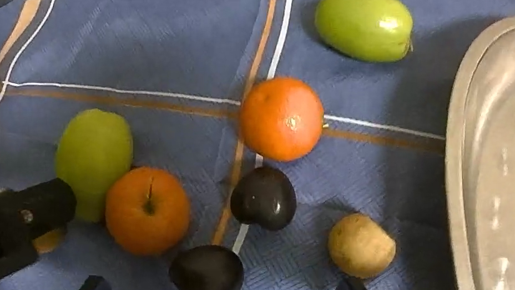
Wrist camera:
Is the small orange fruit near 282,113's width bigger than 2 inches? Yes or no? no
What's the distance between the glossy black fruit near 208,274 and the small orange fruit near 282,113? The distance is about 2.6 inches.
